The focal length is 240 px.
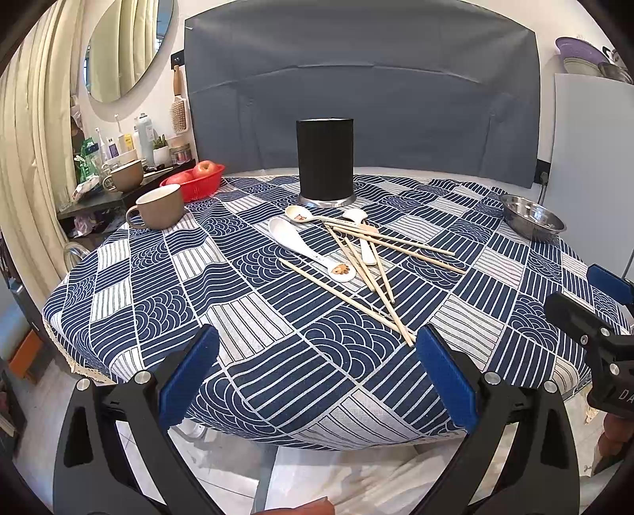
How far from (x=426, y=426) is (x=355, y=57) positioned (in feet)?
2.481

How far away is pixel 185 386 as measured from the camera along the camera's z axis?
0.235ft

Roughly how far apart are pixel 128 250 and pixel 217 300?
0.266m

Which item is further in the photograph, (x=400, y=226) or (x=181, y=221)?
(x=181, y=221)

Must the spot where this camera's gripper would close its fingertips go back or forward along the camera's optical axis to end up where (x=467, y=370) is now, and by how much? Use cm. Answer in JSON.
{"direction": "back", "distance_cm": 6.1}

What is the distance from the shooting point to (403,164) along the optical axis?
0.649 meters

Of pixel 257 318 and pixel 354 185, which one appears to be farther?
pixel 354 185

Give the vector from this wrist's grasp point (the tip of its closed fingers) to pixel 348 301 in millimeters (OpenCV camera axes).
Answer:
(32, 8, 104)

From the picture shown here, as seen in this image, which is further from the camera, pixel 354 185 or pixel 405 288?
pixel 354 185

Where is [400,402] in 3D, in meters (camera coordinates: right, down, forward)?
(0.061, 0.104, 0.146)

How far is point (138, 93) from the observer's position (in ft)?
1.873

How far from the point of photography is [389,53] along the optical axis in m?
0.467

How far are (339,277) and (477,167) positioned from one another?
65.5cm

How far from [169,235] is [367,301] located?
0.343m

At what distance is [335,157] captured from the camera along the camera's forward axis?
1.308ft

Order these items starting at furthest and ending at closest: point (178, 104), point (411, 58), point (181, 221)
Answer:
point (178, 104) → point (411, 58) → point (181, 221)

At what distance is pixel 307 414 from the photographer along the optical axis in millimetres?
148

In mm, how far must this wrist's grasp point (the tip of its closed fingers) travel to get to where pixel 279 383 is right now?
76

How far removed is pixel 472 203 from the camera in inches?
18.12

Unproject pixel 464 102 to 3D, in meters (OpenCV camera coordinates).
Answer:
(0.428, -0.450, 0.499)

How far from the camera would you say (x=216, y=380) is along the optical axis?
166mm

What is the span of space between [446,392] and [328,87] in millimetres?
707

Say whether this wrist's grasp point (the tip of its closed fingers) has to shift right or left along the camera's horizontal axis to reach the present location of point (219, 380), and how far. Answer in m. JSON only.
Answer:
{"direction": "left", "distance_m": 0.077}

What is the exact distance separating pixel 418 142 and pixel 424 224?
380 mm

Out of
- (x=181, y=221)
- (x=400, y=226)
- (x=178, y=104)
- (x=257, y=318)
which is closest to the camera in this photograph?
(x=257, y=318)

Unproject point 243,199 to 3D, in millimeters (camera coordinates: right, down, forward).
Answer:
(-158, -126, 503)

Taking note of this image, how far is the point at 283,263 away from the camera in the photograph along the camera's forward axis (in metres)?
0.298
